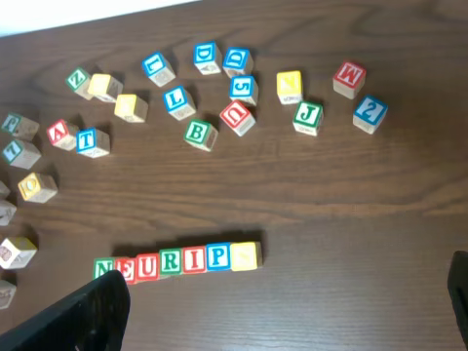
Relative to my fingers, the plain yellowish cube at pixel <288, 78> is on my right.
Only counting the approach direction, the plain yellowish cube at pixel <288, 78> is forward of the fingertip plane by 34.2 centimeters.
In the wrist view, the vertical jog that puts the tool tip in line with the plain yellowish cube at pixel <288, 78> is 1.5 centimeters up.
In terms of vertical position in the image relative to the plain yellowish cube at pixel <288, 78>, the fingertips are further down.
